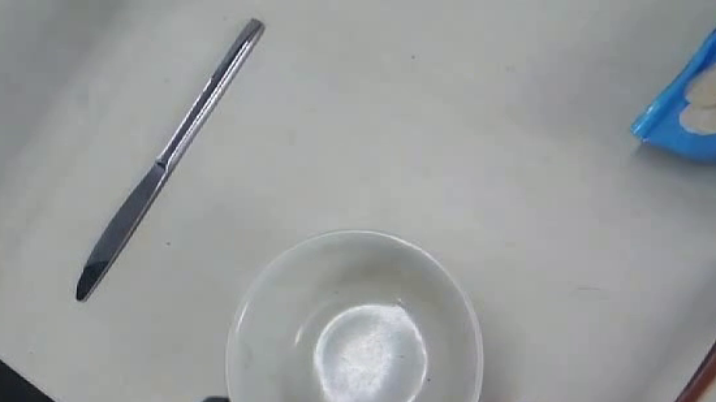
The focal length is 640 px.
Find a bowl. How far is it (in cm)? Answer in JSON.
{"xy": [356, 363], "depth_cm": 35.2}
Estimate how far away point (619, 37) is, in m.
0.36
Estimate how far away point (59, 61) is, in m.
0.45
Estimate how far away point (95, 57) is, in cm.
44.1
